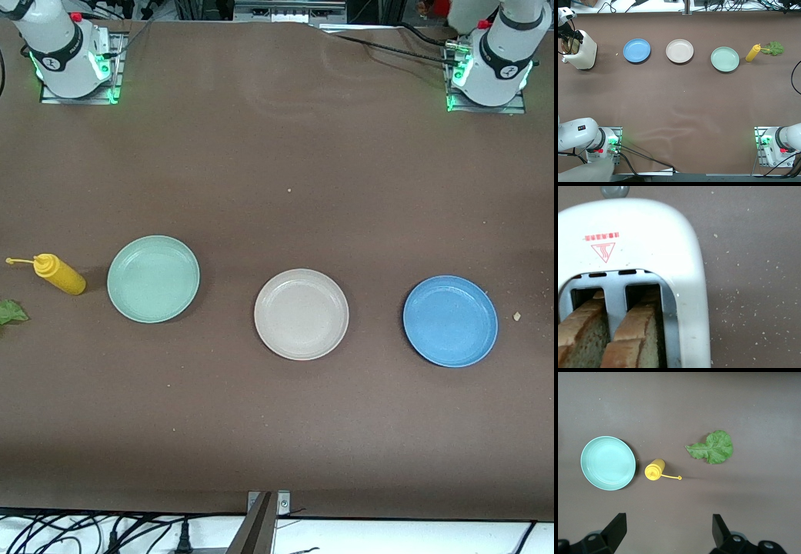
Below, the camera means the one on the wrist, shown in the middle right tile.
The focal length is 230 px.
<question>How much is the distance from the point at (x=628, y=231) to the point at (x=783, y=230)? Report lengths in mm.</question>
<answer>231</answer>
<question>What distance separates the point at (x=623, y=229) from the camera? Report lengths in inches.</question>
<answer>6.2</answer>
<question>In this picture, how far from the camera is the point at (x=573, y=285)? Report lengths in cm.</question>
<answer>16.6</answer>
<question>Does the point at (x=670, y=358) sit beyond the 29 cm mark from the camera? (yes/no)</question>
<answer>No.</answer>
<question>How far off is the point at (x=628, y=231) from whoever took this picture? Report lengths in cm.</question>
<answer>15.7</answer>
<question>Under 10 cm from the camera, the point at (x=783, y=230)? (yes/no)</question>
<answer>No.</answer>
